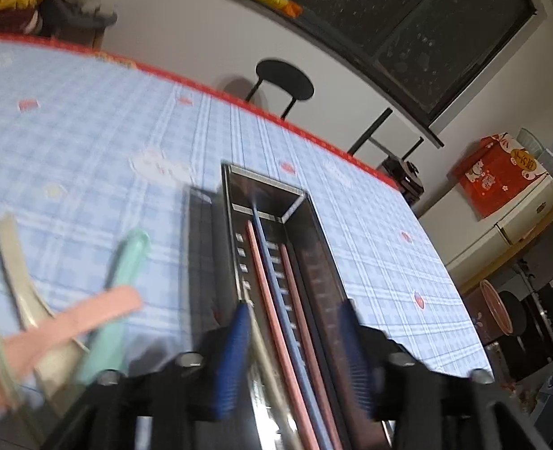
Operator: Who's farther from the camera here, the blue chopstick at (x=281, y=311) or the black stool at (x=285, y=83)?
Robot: black stool
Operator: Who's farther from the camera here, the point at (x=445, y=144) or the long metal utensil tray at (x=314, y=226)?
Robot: point at (x=445, y=144)
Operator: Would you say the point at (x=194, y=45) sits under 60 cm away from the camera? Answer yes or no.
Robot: no
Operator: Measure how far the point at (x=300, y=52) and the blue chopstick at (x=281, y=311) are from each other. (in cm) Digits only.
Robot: 116.5
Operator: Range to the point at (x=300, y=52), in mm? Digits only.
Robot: 1033
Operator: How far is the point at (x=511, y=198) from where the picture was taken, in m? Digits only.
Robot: 1.226
